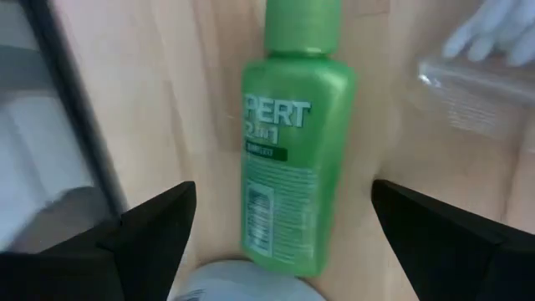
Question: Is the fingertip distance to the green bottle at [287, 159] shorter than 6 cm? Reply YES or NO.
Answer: YES.

